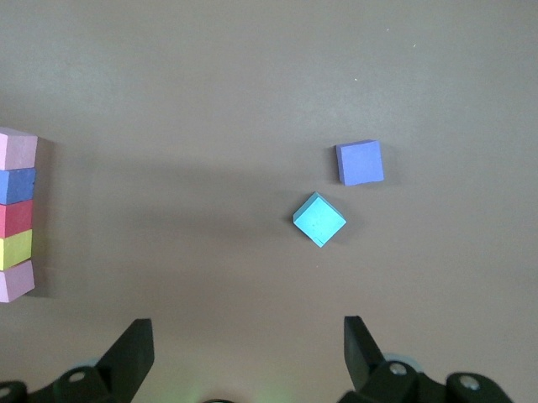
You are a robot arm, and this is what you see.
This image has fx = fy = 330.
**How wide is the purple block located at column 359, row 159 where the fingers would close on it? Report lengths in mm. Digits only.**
65

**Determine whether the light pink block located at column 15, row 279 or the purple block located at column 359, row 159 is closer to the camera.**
purple block

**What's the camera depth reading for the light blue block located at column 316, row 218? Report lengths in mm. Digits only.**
518

